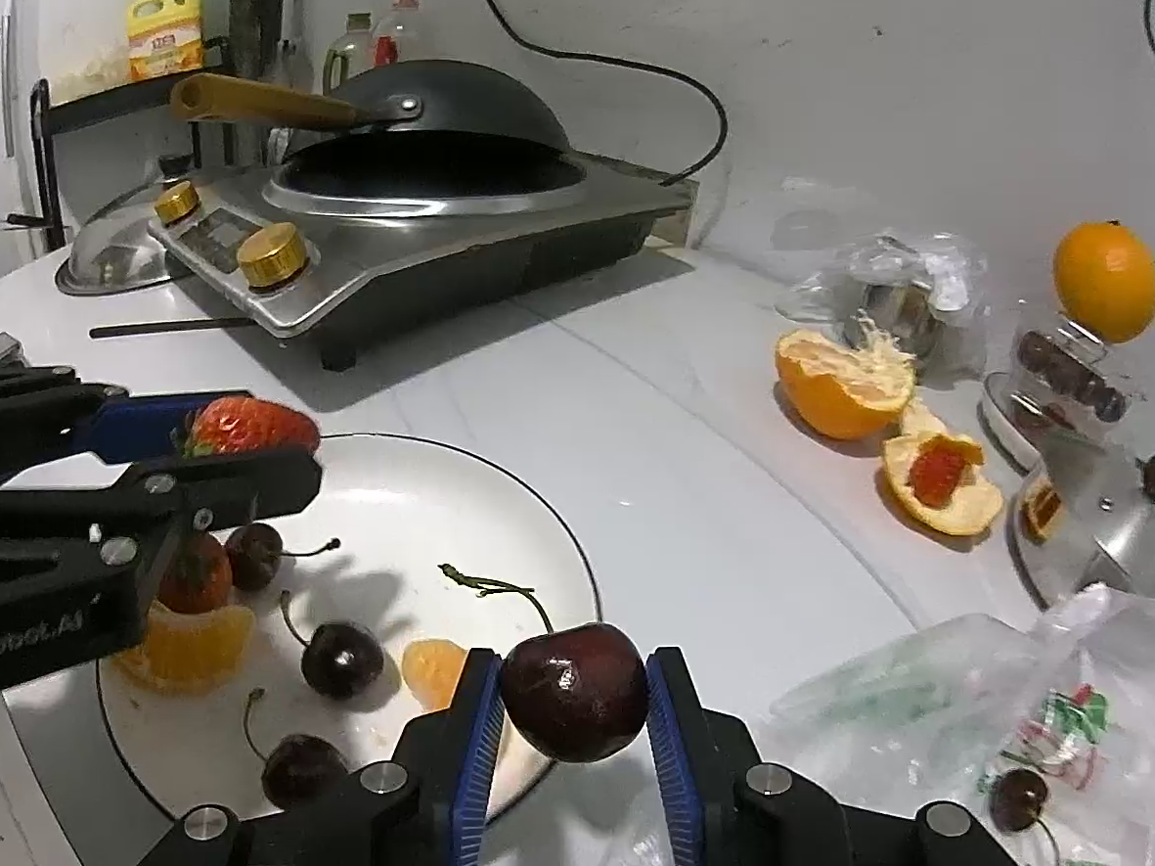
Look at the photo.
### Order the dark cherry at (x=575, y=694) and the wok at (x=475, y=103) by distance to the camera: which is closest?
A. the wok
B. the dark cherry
B

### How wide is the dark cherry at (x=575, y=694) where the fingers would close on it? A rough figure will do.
3 centimeters

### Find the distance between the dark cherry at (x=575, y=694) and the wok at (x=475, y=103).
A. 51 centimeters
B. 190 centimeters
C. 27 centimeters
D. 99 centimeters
A

